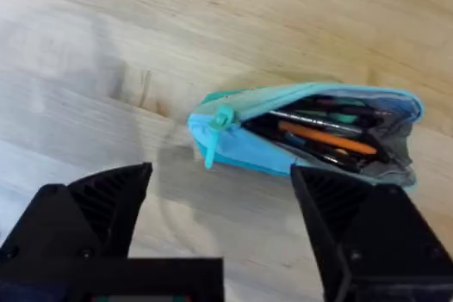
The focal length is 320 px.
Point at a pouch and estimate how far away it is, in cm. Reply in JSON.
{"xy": [232, 145], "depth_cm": 31.3}
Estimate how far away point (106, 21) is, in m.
0.374
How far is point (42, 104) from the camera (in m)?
0.377
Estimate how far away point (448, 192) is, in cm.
37.6
